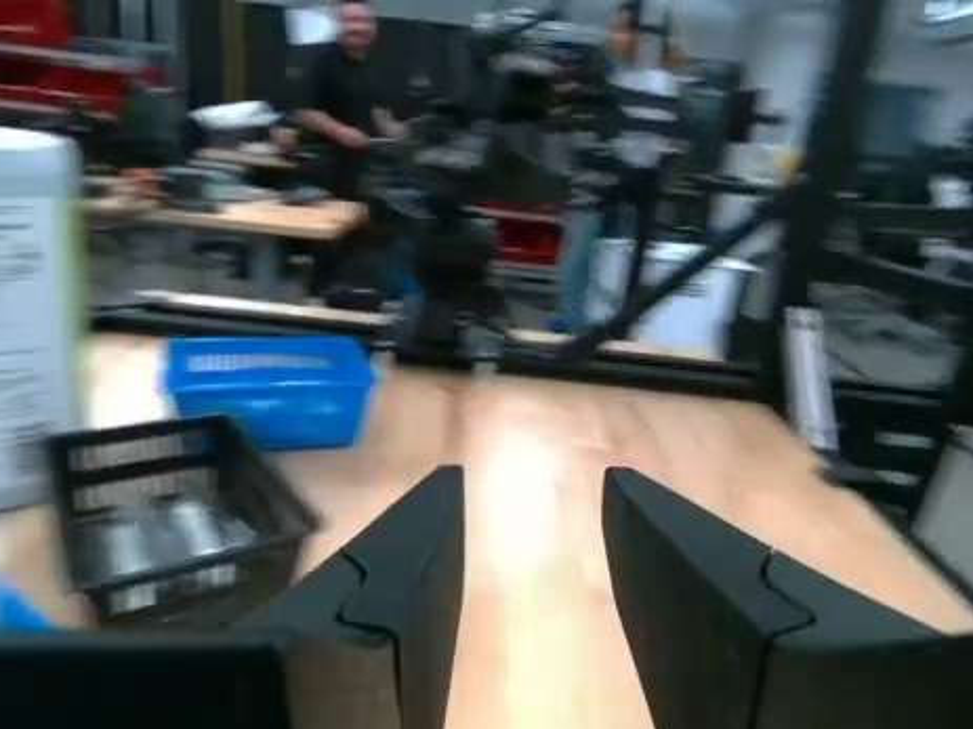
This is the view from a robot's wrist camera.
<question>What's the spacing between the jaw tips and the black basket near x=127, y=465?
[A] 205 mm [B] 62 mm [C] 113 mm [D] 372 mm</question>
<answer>[D] 372 mm</answer>
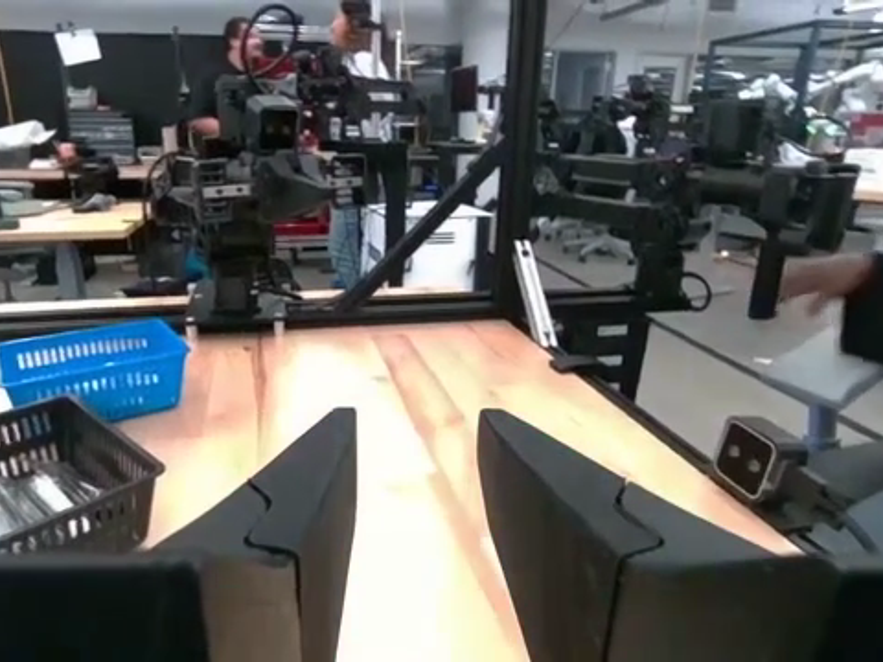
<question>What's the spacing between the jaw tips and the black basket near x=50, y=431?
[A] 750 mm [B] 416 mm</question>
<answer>[B] 416 mm</answer>
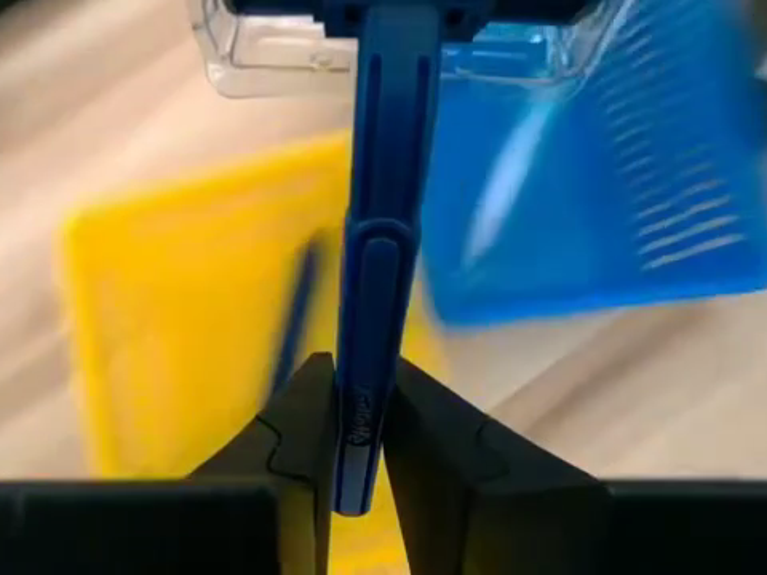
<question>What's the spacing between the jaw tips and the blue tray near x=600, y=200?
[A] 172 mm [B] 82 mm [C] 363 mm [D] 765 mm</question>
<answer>[A] 172 mm</answer>
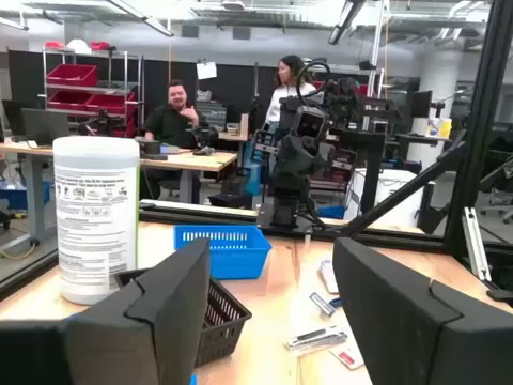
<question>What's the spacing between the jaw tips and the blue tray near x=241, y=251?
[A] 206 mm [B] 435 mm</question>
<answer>[B] 435 mm</answer>
